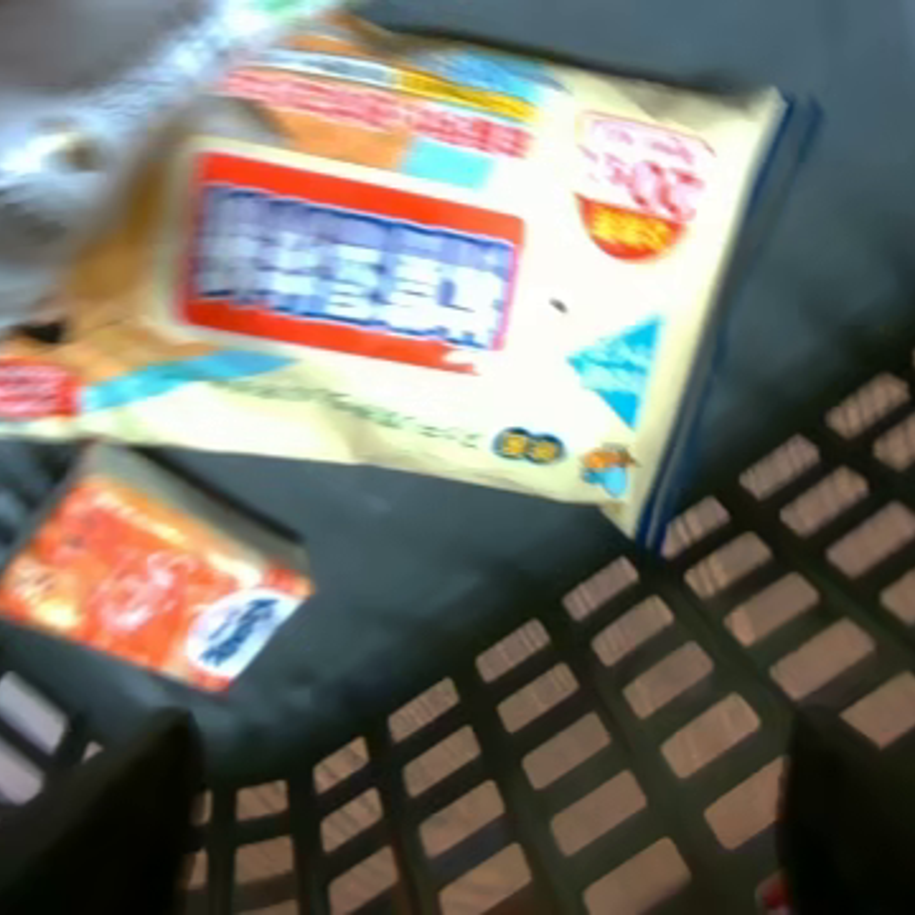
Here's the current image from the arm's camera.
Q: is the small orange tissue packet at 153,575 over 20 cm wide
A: no
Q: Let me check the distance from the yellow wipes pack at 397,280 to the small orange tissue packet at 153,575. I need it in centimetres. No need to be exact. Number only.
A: 11
